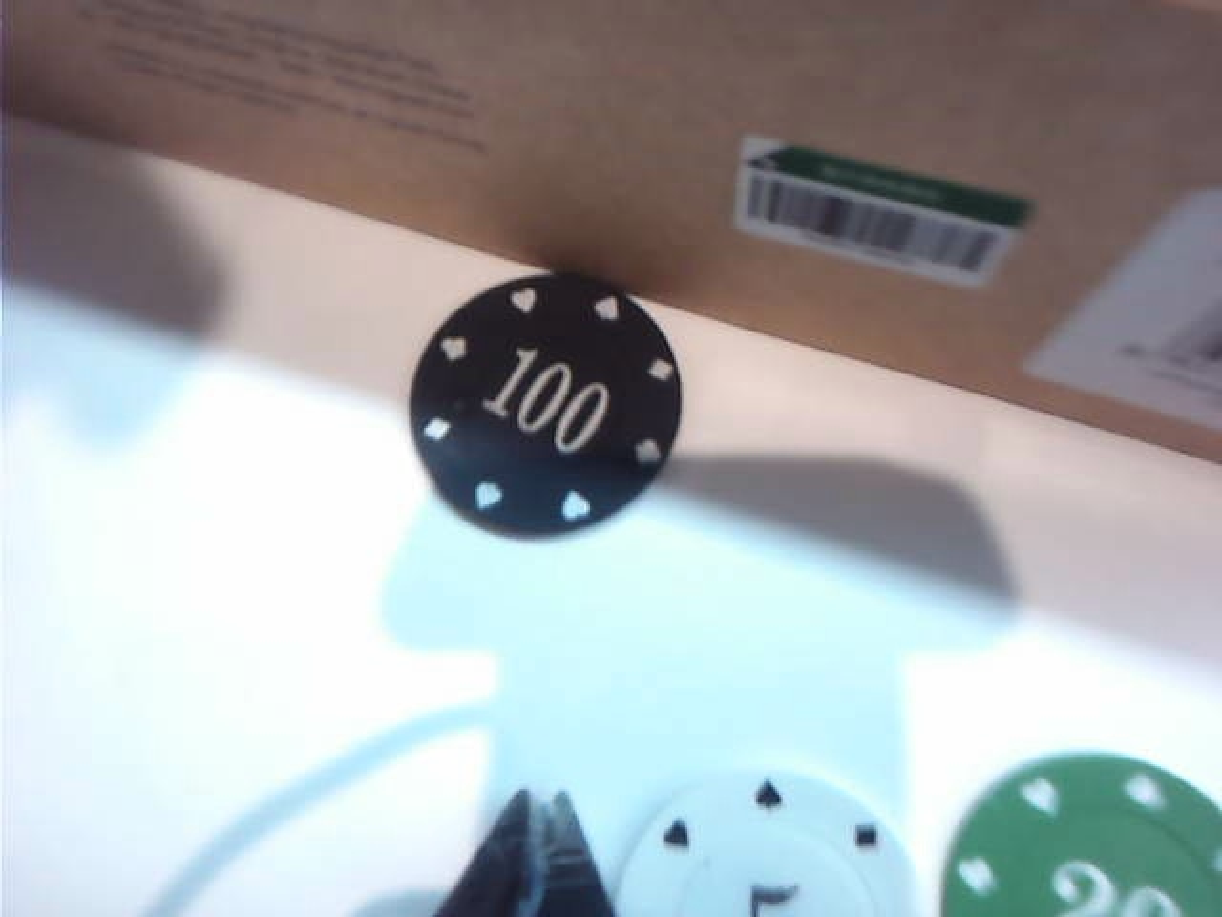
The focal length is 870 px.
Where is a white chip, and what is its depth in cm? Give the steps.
Position in the image: (722, 851)
Edge pixels: (638, 845), (898, 845)
Size in the image = 898 - 638 = 260 px
Real size ~ 3.2 cm
Distance from the camera = focal length * real size / size in the image = 870 * 3.2 / 260 = 10.7 cm
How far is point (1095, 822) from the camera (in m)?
0.106
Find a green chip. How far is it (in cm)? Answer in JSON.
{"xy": [1083, 835], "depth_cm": 10.6}
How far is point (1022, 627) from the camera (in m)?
0.113
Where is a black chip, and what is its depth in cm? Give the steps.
Position in the image: (545, 390)
Edge pixels: (427, 463), (668, 343)
Size in the image = sqrt((668 - 427)**2 + (463 - 343)**2) = 269 px
Real size ~ 3.8 cm
Distance from the camera = focal length * real size / size in the image = 870 * 3.8 / 269 = 12.3 cm
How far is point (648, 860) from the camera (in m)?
0.109
